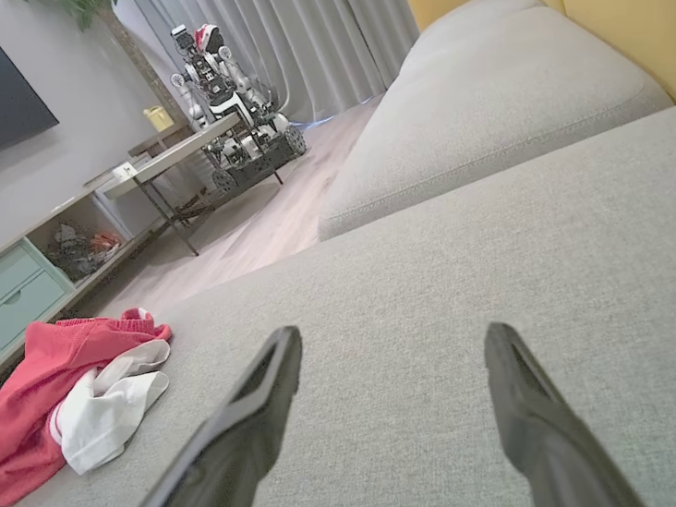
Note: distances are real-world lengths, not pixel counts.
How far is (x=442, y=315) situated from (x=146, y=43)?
3825 millimetres

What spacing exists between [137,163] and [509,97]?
2.43 metres

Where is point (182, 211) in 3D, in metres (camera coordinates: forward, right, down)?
(2.757, -0.881, -0.236)

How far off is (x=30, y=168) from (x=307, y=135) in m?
1.70

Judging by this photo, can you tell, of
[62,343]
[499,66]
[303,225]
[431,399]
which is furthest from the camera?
[303,225]

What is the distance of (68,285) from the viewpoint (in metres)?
2.20

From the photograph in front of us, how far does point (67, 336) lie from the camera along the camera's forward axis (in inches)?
17.34

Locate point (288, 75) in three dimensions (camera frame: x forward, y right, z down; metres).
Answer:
(3.600, -0.364, -1.361)

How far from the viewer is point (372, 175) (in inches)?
29.17

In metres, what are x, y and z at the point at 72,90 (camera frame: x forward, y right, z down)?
(2.863, -1.553, -0.962)

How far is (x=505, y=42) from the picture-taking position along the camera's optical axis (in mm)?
989

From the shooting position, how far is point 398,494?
21.7 centimetres

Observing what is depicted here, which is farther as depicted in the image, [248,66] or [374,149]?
[248,66]

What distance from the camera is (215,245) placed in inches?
88.56

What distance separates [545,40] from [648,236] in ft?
2.50

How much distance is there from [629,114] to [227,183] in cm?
261.1

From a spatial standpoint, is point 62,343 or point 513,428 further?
point 62,343

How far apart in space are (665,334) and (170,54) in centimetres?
398.5

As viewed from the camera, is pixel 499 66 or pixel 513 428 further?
pixel 499 66

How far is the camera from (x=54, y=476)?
1.370ft

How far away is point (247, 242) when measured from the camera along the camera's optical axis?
2042 mm

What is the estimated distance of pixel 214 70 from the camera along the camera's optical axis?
274.5 cm

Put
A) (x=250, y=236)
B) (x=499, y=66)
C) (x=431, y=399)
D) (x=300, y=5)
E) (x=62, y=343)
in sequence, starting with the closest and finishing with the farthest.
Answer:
(x=431, y=399)
(x=62, y=343)
(x=499, y=66)
(x=250, y=236)
(x=300, y=5)
